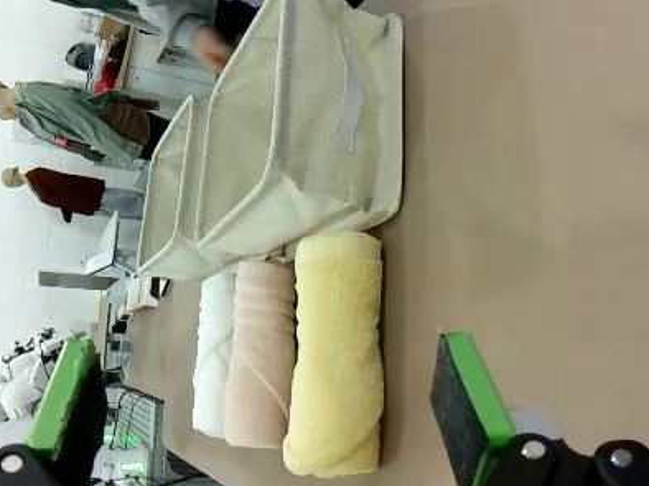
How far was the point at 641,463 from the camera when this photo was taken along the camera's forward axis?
0.090 meters

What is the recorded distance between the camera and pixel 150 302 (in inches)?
99.58

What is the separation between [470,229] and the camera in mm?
448

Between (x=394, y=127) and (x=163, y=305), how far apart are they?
1.992m

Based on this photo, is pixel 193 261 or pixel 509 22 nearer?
pixel 509 22

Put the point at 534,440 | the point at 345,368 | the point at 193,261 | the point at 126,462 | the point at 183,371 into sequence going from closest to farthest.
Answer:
the point at 534,440 → the point at 345,368 → the point at 193,261 → the point at 183,371 → the point at 126,462

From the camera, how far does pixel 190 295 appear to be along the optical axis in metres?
1.167

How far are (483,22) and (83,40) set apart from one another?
567.8cm

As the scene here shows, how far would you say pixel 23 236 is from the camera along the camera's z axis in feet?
14.969

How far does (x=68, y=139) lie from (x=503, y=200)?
8.768 feet

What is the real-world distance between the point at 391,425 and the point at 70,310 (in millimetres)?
4611

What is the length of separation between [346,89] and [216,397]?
42.2cm

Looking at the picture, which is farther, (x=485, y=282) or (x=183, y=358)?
(x=183, y=358)

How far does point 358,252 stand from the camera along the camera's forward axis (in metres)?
0.522

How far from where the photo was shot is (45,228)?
4.674 meters

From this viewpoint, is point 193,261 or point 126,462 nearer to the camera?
point 193,261

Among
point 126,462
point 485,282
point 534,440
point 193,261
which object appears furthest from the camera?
point 126,462

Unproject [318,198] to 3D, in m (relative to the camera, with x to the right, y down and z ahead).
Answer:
(-0.005, -0.037, 0.505)

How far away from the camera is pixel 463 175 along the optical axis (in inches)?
18.26

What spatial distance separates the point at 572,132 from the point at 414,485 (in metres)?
0.292

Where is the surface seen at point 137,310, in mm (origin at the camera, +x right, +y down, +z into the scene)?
(-937, 351, 2917)

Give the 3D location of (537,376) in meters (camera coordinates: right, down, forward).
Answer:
(0.137, 0.087, 0.364)

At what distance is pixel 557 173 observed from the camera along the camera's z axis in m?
0.373
